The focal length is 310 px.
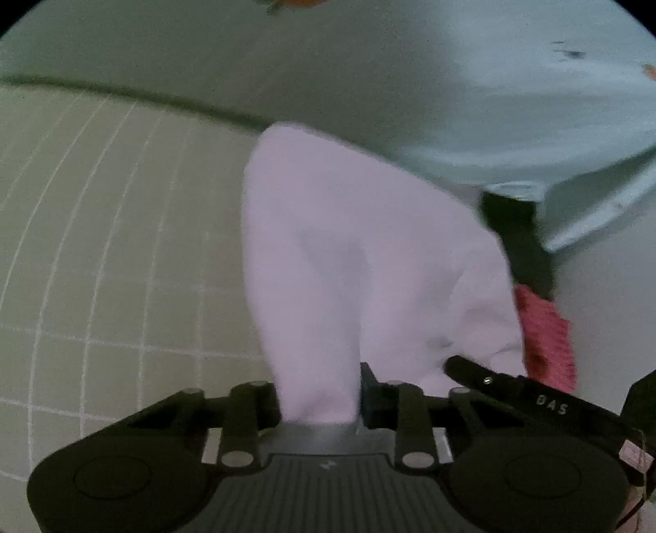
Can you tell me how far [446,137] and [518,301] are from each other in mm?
261

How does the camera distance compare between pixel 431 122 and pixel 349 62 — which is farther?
pixel 431 122

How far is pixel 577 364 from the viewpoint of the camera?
1.560ft

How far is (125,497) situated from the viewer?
0.124 ft

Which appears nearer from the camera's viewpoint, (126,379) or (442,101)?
(126,379)

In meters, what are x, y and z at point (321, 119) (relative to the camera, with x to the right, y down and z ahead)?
(-0.005, -0.173, 0.271)

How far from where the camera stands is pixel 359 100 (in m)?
0.243

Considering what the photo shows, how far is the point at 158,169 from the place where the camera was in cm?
18.8

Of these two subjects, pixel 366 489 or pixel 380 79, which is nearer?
pixel 366 489

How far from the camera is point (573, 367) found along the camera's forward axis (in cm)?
42.3

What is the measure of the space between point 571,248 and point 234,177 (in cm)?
69.2

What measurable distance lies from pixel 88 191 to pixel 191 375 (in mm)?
145

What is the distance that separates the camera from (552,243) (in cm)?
44.0

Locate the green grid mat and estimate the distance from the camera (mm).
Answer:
(102,245), 145 mm

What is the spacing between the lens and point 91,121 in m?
0.168

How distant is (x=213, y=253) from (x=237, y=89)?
0.158 meters

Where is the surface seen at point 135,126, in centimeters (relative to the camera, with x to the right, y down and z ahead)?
(-16.3, -14.1, 19.1)

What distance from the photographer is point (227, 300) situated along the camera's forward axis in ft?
0.581

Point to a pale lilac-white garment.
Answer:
[349, 254]
